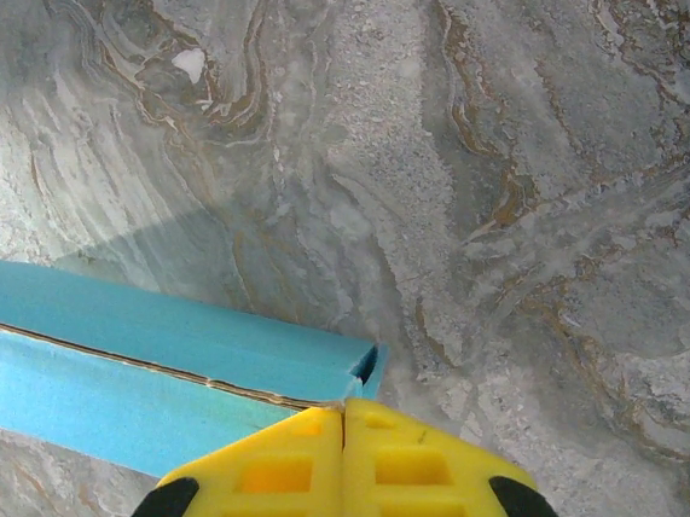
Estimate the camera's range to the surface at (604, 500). Approx. 23.3 centimetres
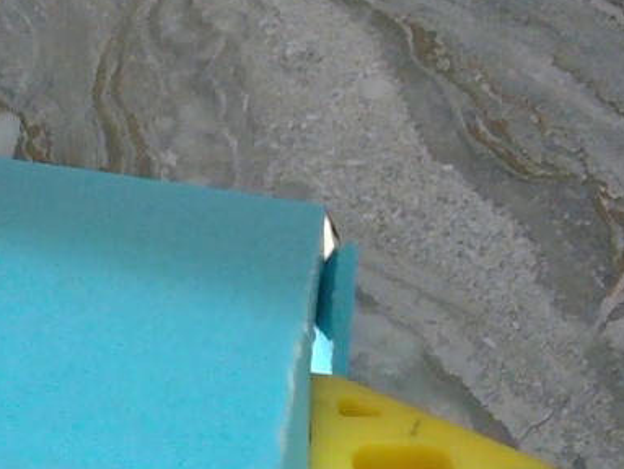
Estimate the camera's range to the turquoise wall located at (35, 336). Approx. 7.4 centimetres
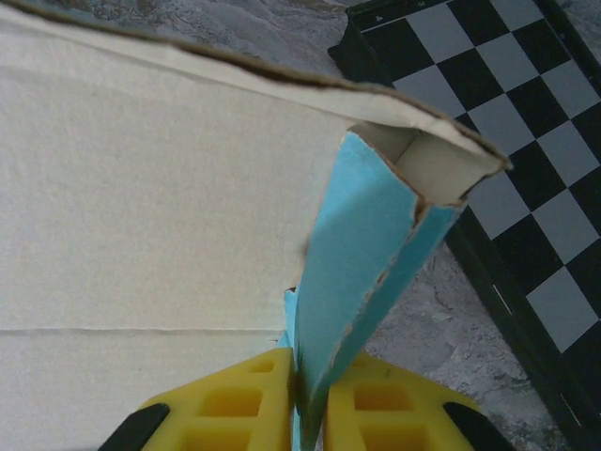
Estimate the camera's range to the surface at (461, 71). Approx. 25.5 centimetres
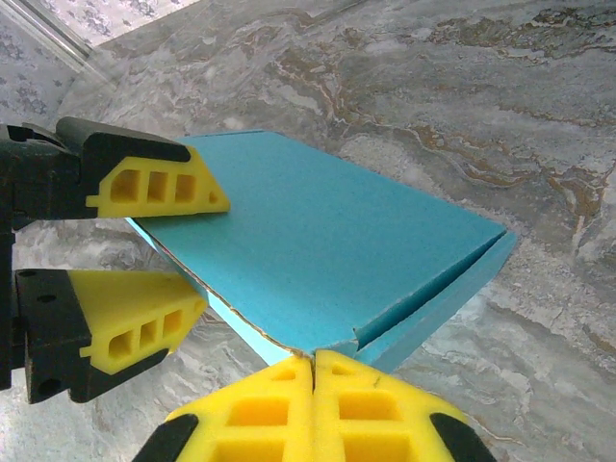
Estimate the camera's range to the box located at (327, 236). Approx. 14.5 centimetres
